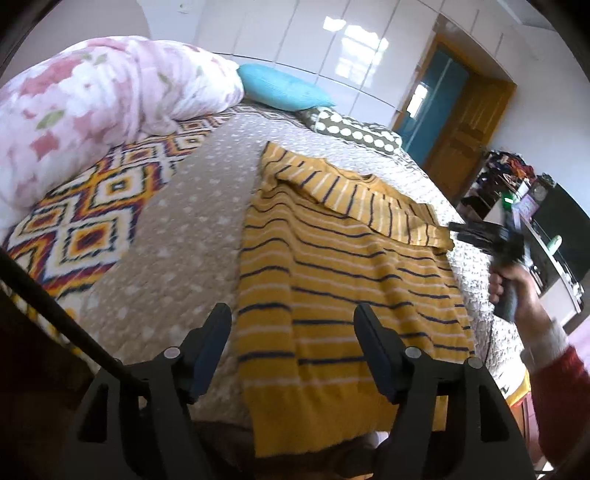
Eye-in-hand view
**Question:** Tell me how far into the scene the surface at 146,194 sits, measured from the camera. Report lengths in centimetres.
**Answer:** 28.4 cm

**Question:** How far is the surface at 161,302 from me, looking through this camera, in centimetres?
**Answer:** 17.4 cm

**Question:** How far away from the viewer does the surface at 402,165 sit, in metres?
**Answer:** 0.870 m

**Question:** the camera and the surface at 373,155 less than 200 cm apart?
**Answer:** yes

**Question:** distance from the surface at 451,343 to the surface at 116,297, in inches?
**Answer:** 15.8 in

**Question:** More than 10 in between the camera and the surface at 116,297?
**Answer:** no

